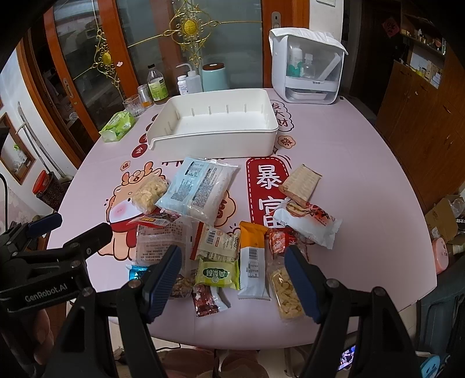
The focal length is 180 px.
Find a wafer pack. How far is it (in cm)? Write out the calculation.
Location: (302, 181)
Endpoints: (288, 176), (313, 192)
Size in pixels = √((313 − 288)² + (192 − 176)²) = 30 px
Actual size ≈ 5.7 cm
Distance = focal length × actual size / size in pixels = 180 × 5.7 / 30 = 34.2 cm
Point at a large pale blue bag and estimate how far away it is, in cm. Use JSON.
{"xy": [200, 187], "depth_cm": 33.8}
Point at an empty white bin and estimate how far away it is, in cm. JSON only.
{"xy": [215, 142], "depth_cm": 37.1}
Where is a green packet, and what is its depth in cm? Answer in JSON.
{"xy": [216, 273], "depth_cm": 25.0}
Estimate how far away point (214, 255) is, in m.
0.275
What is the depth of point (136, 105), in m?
0.597
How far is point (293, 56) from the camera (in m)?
0.431
